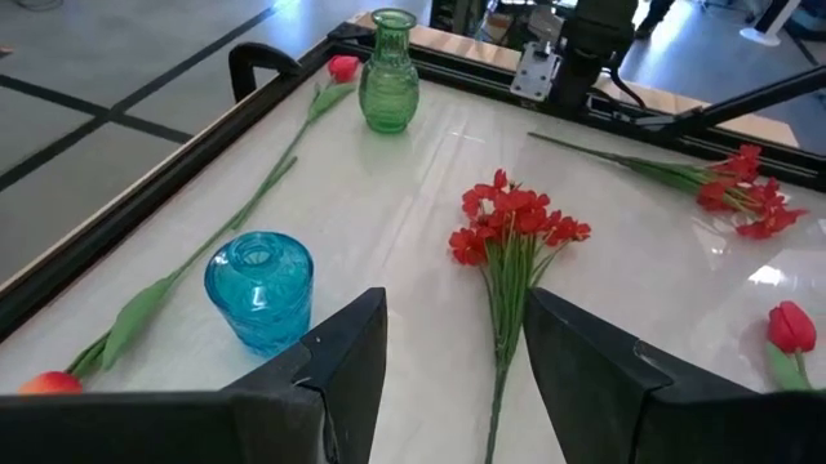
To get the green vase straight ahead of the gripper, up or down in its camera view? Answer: up
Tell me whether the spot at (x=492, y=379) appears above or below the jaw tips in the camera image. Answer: Below
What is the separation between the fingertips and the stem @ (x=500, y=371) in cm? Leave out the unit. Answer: 24.5
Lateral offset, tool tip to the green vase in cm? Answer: 4.4 left
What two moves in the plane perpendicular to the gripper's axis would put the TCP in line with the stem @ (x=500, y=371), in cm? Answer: 5.5 right and 15.9 down
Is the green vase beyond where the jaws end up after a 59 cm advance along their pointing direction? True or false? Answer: False
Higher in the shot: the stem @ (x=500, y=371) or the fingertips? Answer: The fingertips
